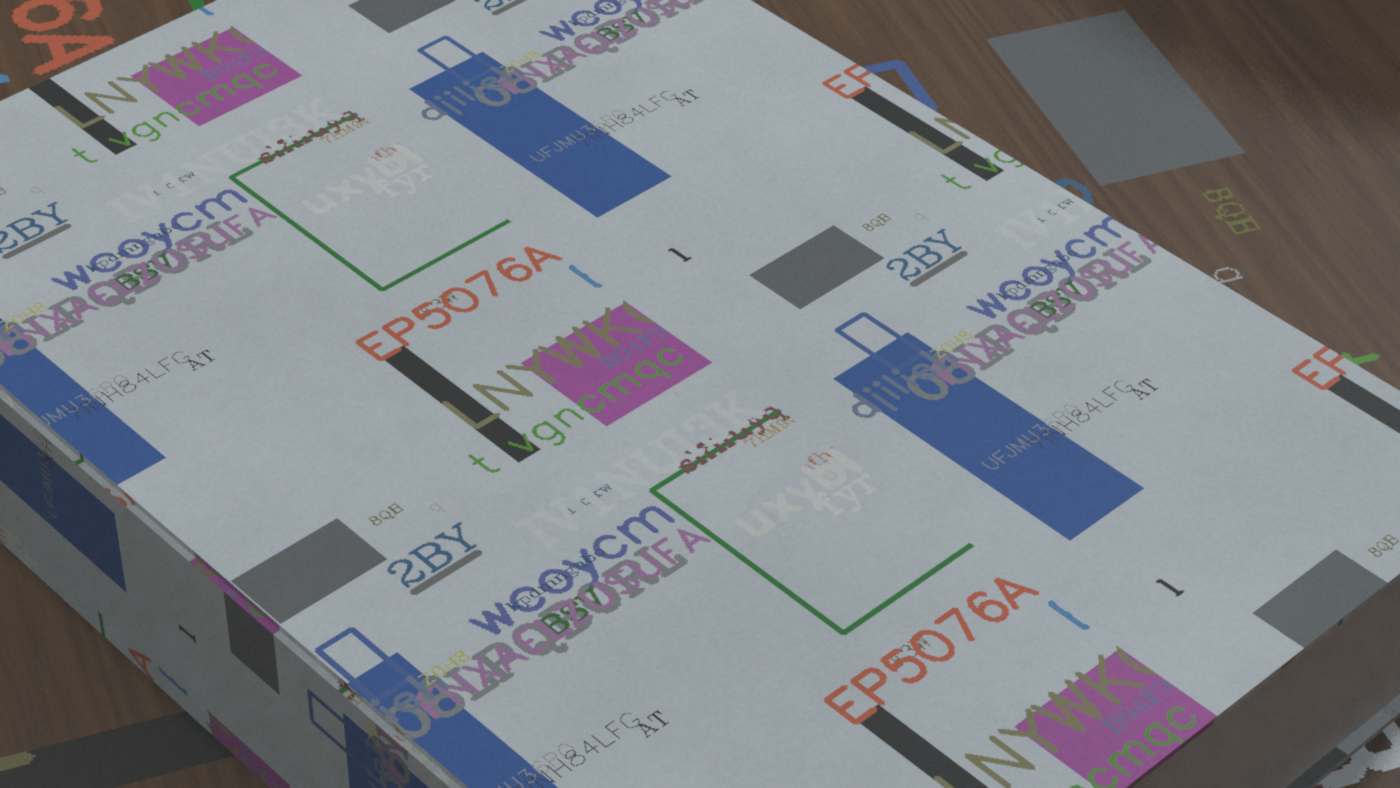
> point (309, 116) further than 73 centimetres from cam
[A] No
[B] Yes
[A] No
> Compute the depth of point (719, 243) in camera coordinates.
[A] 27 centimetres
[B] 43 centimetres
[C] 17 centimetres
[B] 43 centimetres
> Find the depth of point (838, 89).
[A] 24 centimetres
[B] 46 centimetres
[B] 46 centimetres
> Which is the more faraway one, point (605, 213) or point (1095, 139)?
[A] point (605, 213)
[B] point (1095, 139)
[B] point (1095, 139)
